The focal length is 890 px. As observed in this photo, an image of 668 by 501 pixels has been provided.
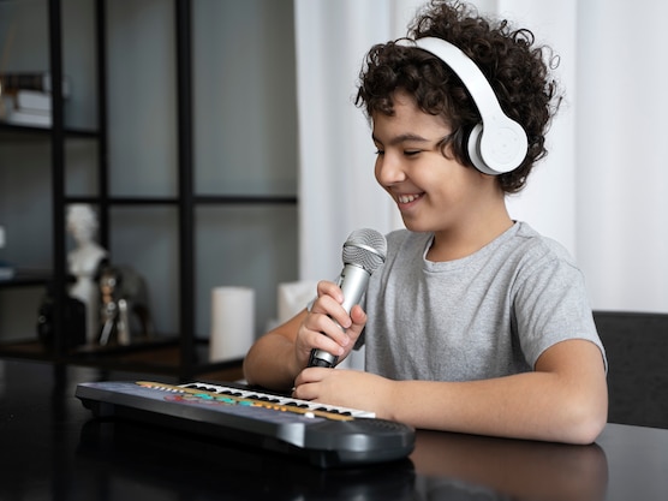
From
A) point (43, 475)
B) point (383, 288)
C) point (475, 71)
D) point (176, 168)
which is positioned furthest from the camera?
point (176, 168)

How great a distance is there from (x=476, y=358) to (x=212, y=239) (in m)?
2.08

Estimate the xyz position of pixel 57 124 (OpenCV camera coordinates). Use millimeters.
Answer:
(-913, -416, 2935)

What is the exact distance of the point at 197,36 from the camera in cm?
316

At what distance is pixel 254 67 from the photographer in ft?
10.1

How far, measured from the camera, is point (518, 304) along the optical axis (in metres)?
1.22

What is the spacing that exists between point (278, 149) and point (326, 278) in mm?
642

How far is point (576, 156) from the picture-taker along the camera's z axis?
210cm

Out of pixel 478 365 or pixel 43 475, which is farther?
pixel 478 365

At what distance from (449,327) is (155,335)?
6.88 feet

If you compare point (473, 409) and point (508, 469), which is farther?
point (473, 409)

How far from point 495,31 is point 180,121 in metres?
1.44

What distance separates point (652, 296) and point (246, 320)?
1272mm

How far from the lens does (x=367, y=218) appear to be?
2.42 metres

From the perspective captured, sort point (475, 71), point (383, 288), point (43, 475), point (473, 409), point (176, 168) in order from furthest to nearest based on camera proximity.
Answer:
point (176, 168) → point (383, 288) → point (475, 71) → point (473, 409) → point (43, 475)

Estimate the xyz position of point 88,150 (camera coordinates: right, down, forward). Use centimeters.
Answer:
(-97, -39, 352)

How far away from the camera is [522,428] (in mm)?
922

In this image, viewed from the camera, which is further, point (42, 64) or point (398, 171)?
point (42, 64)

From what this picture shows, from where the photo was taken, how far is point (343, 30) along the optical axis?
2.52 meters

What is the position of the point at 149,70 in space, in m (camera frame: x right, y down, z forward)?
(-0.69, -0.67, 3.33)

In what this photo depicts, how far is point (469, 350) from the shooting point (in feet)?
4.19

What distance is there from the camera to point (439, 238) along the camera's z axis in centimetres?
139

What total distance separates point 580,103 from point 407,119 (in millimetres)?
990
